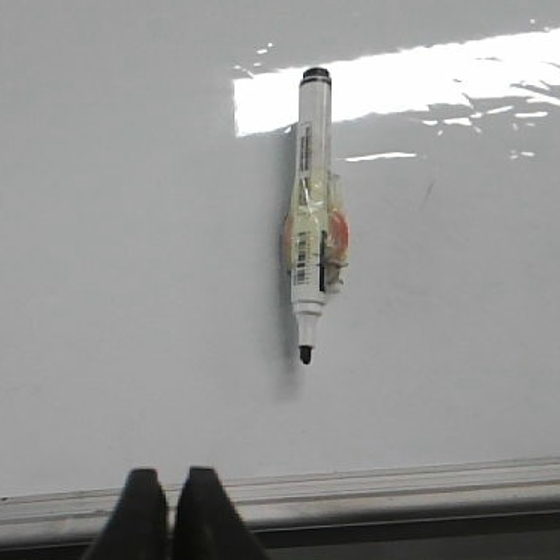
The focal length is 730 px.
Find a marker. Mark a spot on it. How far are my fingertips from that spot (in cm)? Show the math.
Where the fingertips would meet: pixel (168, 521), depth: about 11.6 cm
Marker: pixel (317, 238), depth: about 31.9 cm
Ahead = object depth - fingertip depth = 31.9 - 11.6 = 20.3 cm
Right of the fingertips: about 6.4 cm
Down from the fingertips: about -6.5 cm
Total distance = sqrt(ahead^2 + right^2 + down^2) = sqrt(20.3^2 + 6.4^2 + (-6.5)^2) = 22.3 cm
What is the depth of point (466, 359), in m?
0.33
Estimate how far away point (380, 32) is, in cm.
38.0
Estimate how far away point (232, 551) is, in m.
0.09
